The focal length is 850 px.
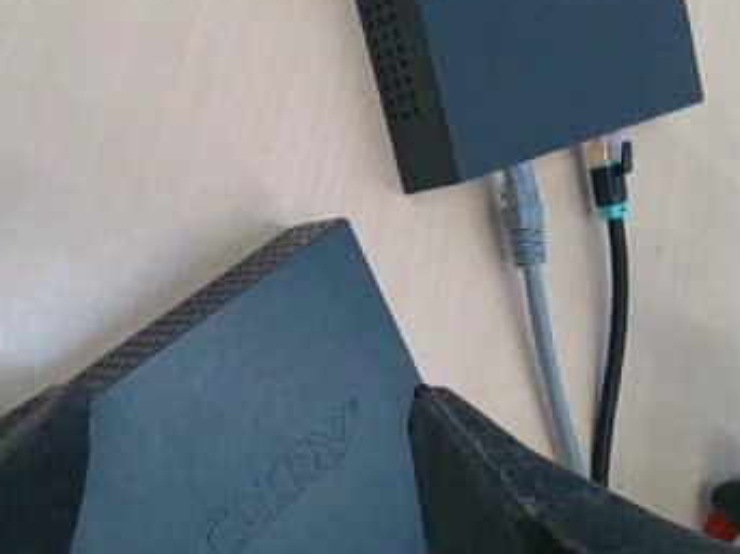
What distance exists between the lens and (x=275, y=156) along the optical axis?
0.254 meters

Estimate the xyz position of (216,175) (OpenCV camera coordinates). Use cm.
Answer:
(-4.4, -2.9, 24.0)

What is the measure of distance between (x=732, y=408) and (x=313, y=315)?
0.907 feet

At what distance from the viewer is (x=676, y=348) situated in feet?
1.286

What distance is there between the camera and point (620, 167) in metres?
0.338

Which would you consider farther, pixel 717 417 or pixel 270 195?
pixel 717 417

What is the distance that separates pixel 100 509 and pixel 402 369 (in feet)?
0.320

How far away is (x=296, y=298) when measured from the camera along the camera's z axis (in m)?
0.223

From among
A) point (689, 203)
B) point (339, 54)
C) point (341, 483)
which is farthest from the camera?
point (689, 203)

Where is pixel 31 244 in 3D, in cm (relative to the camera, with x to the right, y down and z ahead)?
(-8.4, -0.8, 20.2)

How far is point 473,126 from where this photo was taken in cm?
27.5

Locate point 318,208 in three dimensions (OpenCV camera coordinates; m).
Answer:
(-0.017, -0.021, 0.263)

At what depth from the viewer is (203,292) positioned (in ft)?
0.749

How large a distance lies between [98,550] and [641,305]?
267 mm

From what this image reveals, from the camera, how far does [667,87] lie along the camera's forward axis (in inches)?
13.87

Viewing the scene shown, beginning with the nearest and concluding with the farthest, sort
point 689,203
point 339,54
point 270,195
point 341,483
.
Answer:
point 341,483, point 270,195, point 339,54, point 689,203

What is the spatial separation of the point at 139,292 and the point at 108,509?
61mm

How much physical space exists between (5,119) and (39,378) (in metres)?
0.064

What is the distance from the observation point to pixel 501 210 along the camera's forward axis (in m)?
0.310

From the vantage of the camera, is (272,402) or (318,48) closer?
(272,402)

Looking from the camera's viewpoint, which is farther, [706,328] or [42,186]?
[706,328]

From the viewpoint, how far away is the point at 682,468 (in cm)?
39.0
